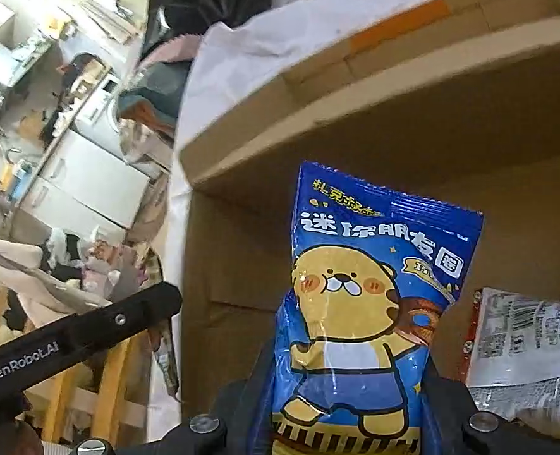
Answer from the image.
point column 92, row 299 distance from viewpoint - 147 cm
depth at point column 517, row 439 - 6 cm
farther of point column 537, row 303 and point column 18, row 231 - Point column 18, row 231
